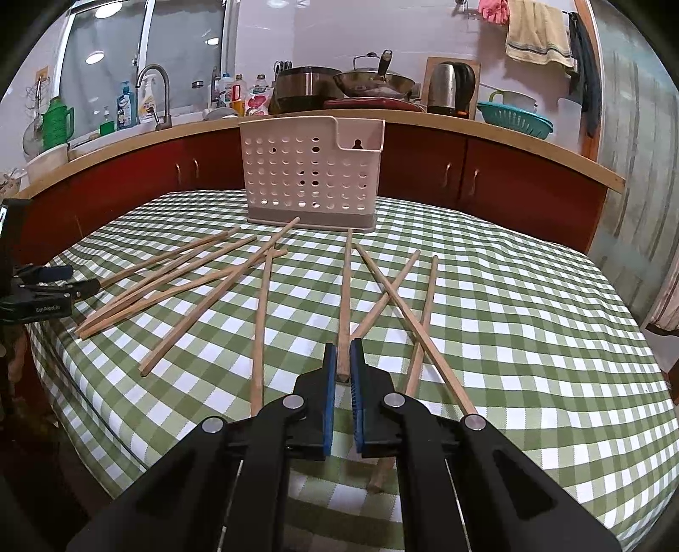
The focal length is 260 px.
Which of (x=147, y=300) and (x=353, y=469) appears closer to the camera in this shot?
(x=353, y=469)

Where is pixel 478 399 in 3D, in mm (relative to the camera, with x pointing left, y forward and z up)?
(-84, 133, -69)

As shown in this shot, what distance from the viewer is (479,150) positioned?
49.6cm

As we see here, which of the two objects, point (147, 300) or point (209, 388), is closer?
point (209, 388)

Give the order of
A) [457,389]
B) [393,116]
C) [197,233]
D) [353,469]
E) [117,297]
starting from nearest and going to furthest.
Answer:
[353,469], [457,389], [117,297], [197,233], [393,116]

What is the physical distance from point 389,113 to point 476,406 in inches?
27.63

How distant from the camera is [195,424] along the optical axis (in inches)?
4.54

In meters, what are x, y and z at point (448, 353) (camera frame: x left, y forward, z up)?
(-0.075, 0.168, -0.047)

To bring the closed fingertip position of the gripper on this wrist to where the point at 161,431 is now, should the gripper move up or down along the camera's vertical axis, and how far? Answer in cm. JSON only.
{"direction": "down", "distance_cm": 4.6}

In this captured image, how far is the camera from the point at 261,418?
0.067 m

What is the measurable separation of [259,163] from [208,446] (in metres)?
0.331

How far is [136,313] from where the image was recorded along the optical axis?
0.187m

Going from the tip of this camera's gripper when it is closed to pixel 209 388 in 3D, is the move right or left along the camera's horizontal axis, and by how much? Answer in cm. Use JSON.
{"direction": "left", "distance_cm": 8.2}

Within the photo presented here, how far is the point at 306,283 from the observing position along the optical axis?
23.4 cm

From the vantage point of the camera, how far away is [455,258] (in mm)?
283

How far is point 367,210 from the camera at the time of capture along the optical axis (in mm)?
317

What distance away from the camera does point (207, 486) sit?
0.040 meters

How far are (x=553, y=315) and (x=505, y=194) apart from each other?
43.3 centimetres

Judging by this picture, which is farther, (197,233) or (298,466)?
(197,233)

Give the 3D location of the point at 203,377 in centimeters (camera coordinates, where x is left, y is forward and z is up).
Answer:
(8.8, 14.3, -5.8)

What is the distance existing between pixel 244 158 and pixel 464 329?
0.330 meters

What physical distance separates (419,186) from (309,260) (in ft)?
1.676

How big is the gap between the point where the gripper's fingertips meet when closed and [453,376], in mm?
69

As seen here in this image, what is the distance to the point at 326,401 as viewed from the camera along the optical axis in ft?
0.256

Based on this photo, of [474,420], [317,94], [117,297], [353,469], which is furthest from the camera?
[317,94]

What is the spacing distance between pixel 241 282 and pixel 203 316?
0.054 metres

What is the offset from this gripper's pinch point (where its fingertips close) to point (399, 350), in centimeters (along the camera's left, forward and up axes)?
(-3.8, 4.0, -0.6)
